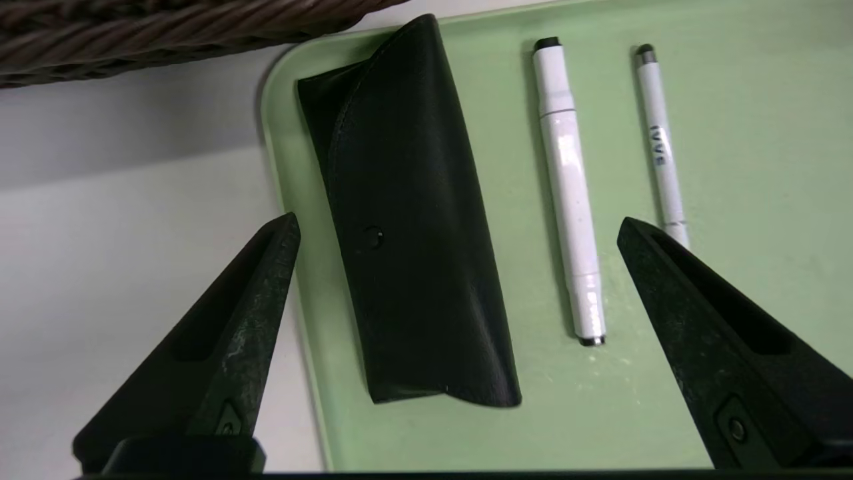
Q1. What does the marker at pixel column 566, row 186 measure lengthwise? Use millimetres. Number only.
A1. 152

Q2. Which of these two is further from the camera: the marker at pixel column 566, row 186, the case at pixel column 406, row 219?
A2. marker

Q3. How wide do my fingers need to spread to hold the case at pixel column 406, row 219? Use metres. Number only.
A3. 0.065

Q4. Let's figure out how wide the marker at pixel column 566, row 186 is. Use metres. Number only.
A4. 0.017

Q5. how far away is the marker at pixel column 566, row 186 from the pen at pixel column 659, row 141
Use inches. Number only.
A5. 2.2

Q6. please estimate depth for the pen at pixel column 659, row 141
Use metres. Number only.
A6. 0.217

